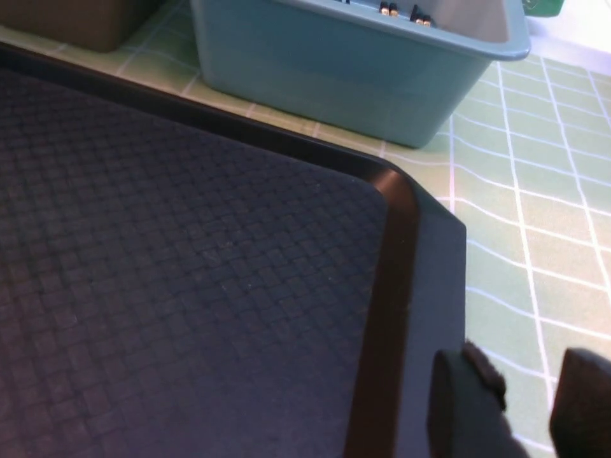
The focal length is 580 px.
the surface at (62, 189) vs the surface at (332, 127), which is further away Depth comparison of the surface at (62, 189) and the surface at (332, 127): the farther is the surface at (332, 127).
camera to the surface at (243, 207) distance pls The camera sees the surface at (243, 207) at a depth of 12.5 inches.
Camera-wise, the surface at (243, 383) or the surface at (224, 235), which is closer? Of the two, the surface at (243, 383) and the surface at (224, 235), the one nearest the camera is the surface at (243, 383).
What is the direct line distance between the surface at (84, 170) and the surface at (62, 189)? The vector from the surface at (84, 170) to the surface at (62, 189) has a length of 0.8 inches.
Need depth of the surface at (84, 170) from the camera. Along the camera's viewing axis, the surface at (84, 170) is 12.5 inches out.
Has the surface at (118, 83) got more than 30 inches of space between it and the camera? no
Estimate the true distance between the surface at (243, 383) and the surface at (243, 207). Taking depth into account, the surface at (243, 383) and the surface at (243, 207) are 4.4 inches apart.
